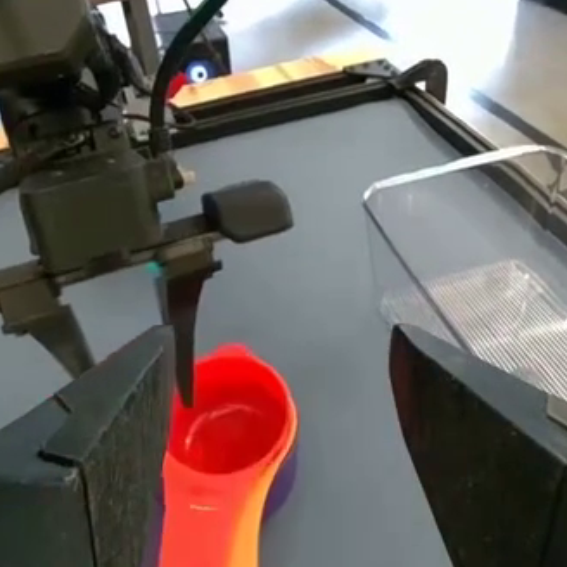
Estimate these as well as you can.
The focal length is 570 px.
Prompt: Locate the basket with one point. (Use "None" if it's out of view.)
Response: x=557, y=313

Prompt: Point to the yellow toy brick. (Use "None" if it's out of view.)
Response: None

